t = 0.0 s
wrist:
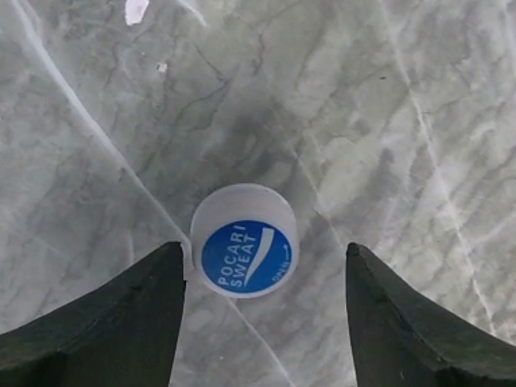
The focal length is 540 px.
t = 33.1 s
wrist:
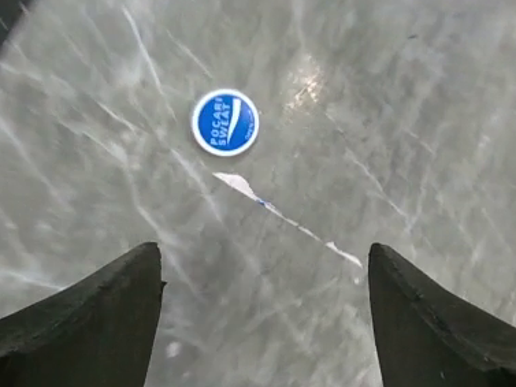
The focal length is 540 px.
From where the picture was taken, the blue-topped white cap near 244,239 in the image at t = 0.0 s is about 5.2 in away.
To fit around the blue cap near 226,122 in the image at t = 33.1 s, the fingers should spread 1.2 in.
